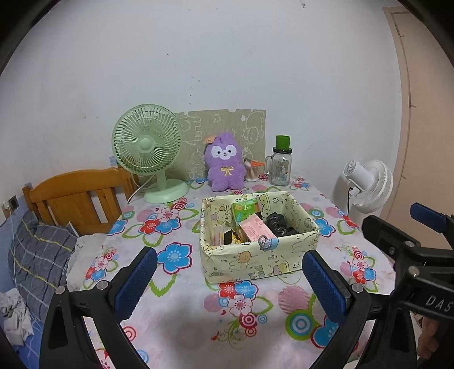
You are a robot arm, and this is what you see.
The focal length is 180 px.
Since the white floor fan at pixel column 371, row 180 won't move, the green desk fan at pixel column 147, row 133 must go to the right in the image to meet it.
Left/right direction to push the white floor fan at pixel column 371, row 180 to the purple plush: left.
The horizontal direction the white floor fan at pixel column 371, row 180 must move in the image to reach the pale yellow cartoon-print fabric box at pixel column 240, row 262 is left.
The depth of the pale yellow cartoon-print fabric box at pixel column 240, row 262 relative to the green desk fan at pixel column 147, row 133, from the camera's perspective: closer.
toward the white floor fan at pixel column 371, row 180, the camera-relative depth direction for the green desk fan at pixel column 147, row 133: farther
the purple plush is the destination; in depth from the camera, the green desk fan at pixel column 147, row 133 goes farther
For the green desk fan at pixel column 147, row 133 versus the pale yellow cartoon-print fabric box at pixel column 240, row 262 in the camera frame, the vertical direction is up.
